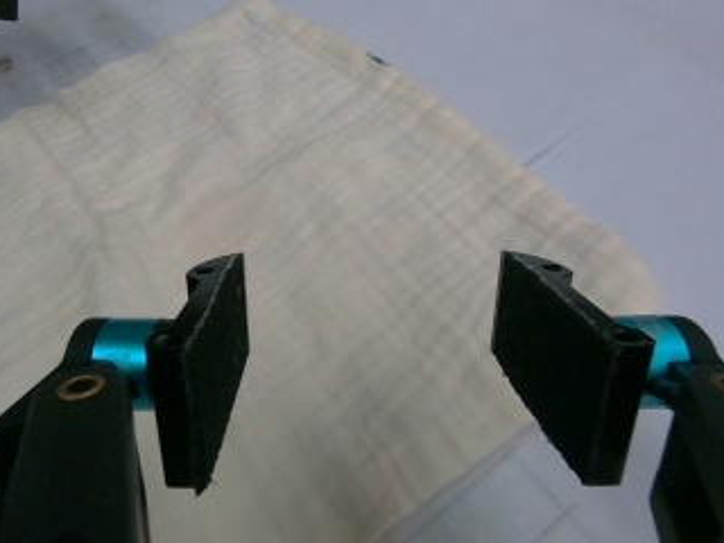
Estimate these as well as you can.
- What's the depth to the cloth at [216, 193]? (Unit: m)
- approximately 0.211 m
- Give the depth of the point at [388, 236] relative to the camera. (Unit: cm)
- approximately 19.0 cm
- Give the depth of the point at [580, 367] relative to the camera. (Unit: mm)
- approximately 80 mm
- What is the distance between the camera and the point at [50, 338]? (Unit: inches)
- approximately 7.0 in
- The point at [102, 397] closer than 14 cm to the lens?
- yes
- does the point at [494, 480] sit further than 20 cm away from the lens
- no
